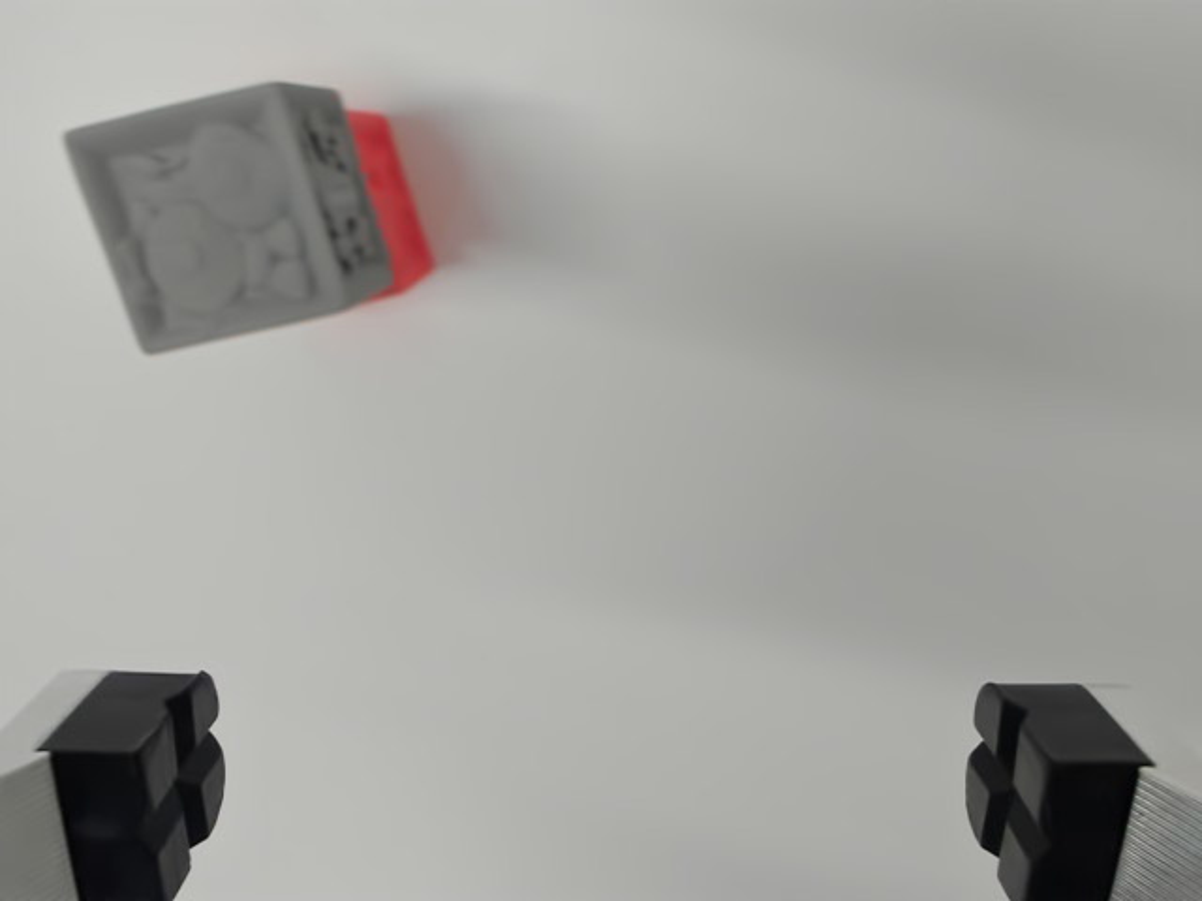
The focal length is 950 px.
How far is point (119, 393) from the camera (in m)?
0.353
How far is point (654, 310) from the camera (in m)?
0.341
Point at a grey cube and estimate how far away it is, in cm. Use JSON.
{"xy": [228, 198], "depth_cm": 23.0}
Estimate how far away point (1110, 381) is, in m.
0.346
